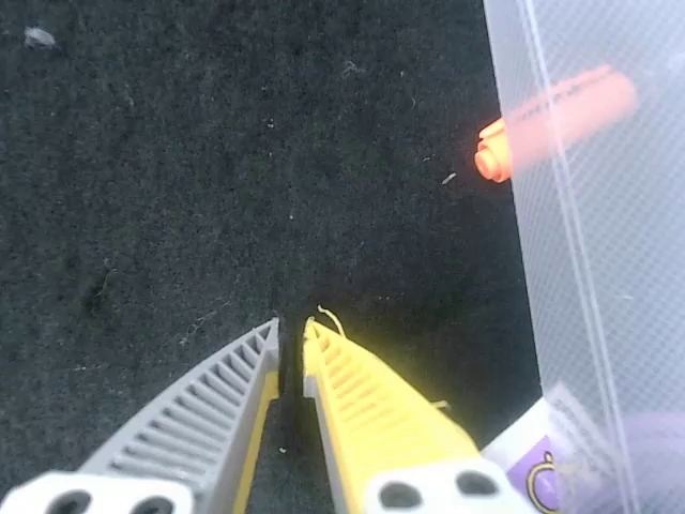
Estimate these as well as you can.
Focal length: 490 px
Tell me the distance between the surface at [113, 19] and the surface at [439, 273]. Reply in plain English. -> Between the surface at [113, 19] and the surface at [439, 273], the distance is 11.9 cm.
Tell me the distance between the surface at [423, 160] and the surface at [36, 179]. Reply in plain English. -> Between the surface at [423, 160] and the surface at [36, 179], the distance is 11.1 cm.
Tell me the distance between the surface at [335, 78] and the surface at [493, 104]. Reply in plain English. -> Between the surface at [335, 78] and the surface at [493, 104], the distance is 4.5 cm.
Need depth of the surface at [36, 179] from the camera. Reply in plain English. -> The distance between the lens and the surface at [36, 179] is 14.1 cm.
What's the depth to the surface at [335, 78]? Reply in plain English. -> The z-distance from the camera to the surface at [335, 78] is 13.8 cm.
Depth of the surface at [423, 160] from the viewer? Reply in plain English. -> The camera is separated from the surface at [423, 160] by 13.5 cm.
